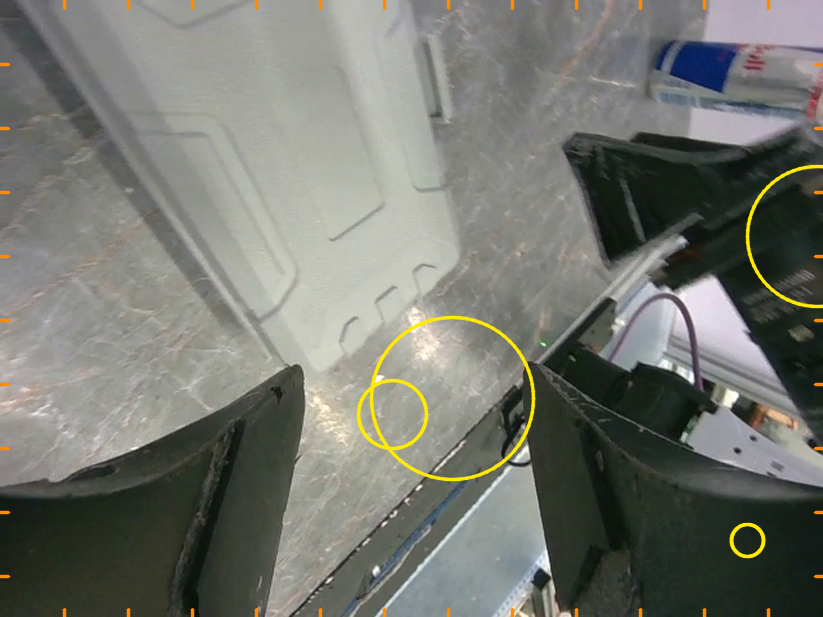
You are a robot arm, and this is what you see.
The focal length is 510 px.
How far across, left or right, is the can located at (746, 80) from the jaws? right: 10.4 inches
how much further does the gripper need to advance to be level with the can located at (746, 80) around 12.4 inches
